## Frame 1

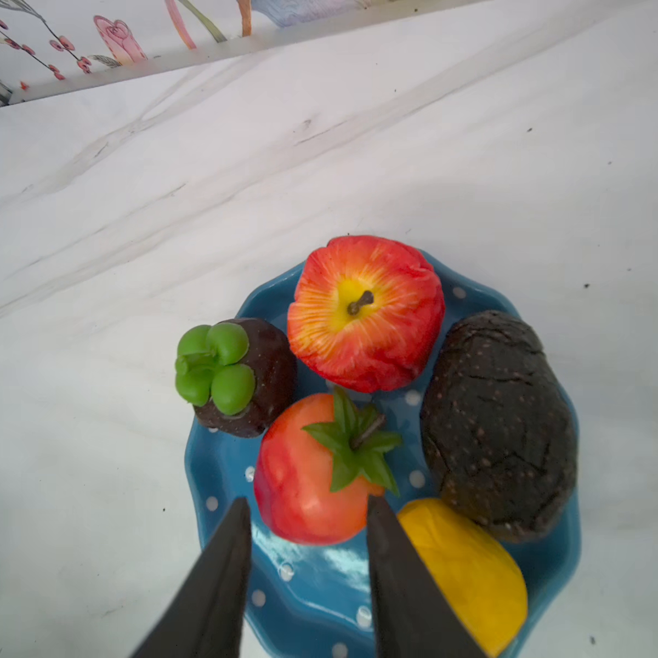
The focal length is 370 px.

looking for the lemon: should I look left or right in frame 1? Right
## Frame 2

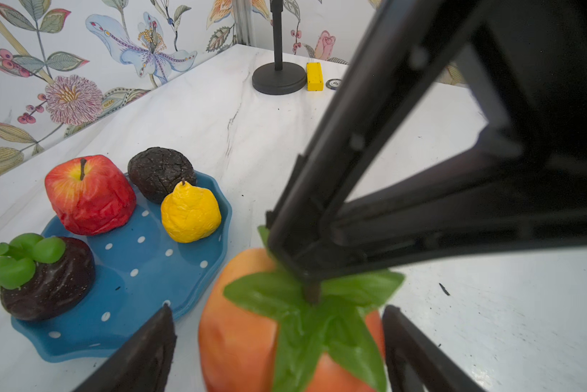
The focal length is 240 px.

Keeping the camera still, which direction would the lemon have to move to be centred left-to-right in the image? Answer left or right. Right
